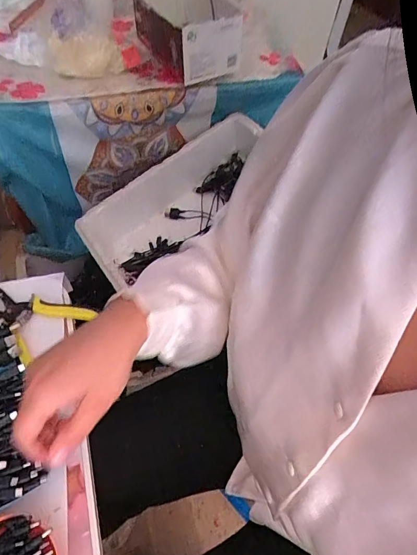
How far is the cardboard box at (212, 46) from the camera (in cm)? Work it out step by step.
Edge pixels: (241, 15), (185, 86)
True size: about 16.4 cm
Size in pixels = sqrt((241 - 185)^2 + (86 - 15)^2) = 90 px
Focal length: about 390 px
Depth = focal length * true size / size in pixels = 390 * 16.4 / 90 = 71.1 cm
